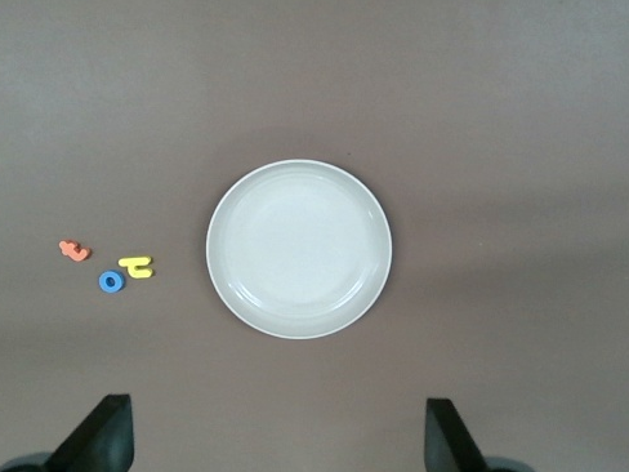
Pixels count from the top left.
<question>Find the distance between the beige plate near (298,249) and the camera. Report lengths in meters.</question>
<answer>0.555 m.</answer>
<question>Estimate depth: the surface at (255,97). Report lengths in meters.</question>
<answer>The surface at (255,97) sits about 0.520 m away.</answer>
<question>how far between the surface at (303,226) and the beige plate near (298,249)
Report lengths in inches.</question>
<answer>1.1 in</answer>
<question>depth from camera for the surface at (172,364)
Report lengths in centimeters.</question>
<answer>I'd say 58.6 cm.</answer>
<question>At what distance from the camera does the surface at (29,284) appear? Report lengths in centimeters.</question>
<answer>It's 56.1 cm away.</answer>
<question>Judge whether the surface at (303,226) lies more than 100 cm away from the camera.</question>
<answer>No.</answer>
